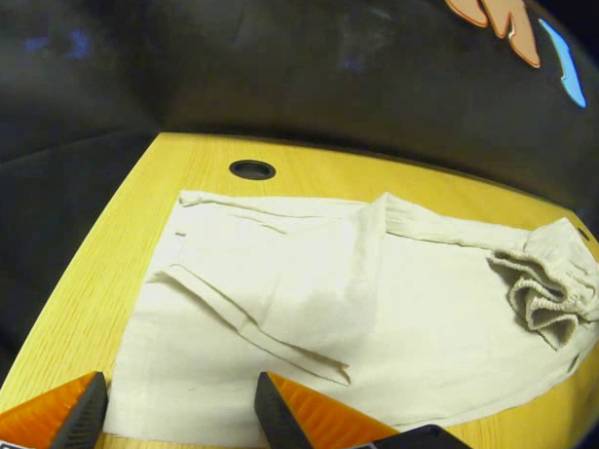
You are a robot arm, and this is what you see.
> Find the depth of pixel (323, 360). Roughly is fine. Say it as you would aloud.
sixteen centimetres
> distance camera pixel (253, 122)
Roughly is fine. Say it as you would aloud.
forty-three centimetres
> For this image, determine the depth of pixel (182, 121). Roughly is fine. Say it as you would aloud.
forty-one centimetres
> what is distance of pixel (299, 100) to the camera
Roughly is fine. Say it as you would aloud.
forty-two centimetres
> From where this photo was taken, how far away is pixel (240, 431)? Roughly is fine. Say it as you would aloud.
twelve centimetres
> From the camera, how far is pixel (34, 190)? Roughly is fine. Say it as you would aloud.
thirty-one centimetres
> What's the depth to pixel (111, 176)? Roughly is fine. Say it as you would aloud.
thirty-nine centimetres
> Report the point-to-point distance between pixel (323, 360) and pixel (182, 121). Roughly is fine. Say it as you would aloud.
forty centimetres
